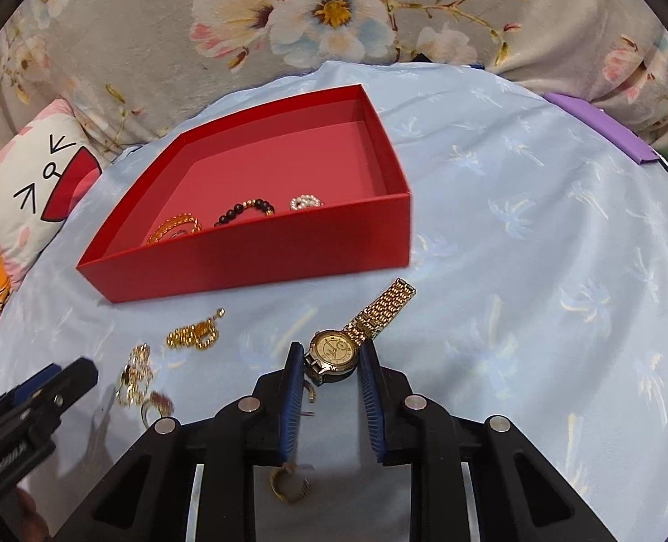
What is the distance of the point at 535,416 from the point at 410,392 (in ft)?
0.220

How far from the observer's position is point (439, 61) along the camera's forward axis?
41.0 centimetres

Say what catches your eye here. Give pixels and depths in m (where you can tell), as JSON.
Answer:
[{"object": "gold bracelet", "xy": [170, 225]}, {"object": "red box", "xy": [258, 259], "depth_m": 0.147}, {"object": "gold watch", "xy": [333, 349], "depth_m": 0.119}, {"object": "ring", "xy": [156, 401]}, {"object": "purple strip", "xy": [602, 127]}, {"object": "dark bead bracelet", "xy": [245, 210]}]

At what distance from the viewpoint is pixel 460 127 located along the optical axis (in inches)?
10.72

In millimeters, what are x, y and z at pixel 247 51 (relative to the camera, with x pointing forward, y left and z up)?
(389, 161, 415)

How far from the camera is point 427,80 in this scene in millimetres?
337

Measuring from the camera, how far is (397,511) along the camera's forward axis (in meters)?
0.076

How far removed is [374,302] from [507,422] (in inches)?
3.55

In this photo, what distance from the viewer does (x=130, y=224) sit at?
216 millimetres

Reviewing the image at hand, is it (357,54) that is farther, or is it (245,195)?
(357,54)

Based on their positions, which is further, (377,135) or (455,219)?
(377,135)

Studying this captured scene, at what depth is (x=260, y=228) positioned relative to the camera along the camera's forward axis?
13.1 cm

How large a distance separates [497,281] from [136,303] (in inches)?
9.78

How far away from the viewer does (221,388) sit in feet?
0.413

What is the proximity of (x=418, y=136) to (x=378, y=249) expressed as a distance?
0.620 feet

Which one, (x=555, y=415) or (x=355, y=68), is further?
(x=355, y=68)

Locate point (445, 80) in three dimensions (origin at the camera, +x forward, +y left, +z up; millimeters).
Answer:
(331, -170, 293)

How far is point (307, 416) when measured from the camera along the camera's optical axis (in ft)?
0.365
